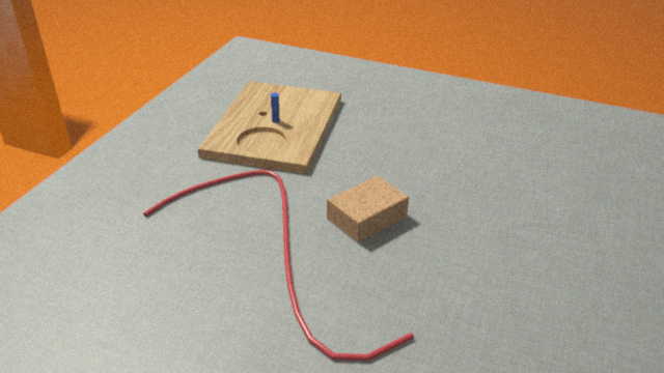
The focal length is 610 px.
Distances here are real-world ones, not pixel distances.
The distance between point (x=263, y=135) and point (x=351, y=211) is 162 mm.
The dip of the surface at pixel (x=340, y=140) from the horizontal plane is 0 degrees.
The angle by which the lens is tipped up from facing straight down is 53 degrees.
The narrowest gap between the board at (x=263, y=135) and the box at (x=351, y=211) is 61 mm.
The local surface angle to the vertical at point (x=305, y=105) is 90 degrees.
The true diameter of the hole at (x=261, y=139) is 47 mm.
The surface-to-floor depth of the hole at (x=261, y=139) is 5 mm.
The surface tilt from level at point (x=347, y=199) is 0 degrees.
